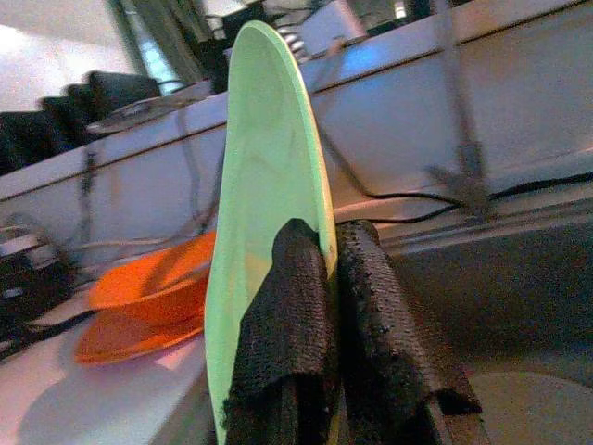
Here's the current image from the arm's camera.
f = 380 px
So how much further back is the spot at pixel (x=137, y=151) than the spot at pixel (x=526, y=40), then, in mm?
Approximately 158 millimetres
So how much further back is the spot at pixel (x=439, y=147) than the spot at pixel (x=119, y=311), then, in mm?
Approximately 95 millimetres
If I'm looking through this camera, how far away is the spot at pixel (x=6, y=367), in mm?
Approximately 443 millimetres
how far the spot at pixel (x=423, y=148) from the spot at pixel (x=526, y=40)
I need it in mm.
Approximately 155 millimetres
